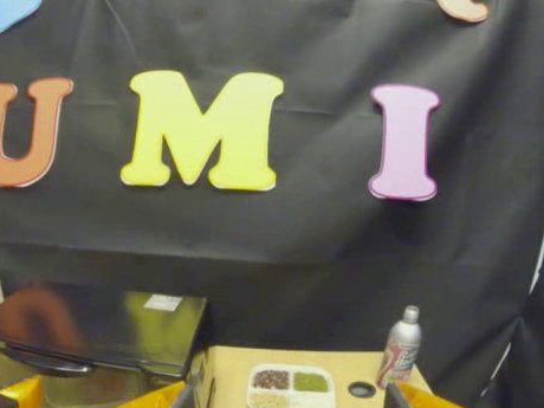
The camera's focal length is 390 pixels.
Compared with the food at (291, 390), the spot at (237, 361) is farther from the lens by 0.116 m.
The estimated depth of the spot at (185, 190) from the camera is 0.800 m.
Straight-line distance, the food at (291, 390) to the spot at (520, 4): 1.273 m.
